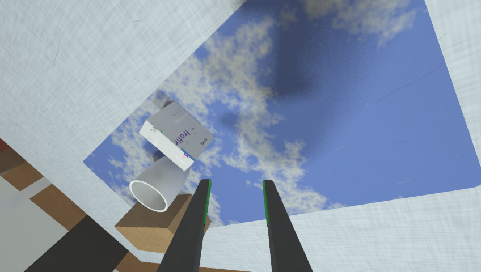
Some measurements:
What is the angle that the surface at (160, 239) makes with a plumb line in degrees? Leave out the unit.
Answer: 90
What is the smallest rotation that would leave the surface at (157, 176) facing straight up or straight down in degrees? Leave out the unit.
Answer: 88
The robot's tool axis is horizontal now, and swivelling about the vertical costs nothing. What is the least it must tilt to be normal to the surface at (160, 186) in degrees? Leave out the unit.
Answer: 0
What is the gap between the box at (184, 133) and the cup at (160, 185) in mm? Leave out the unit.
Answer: 44
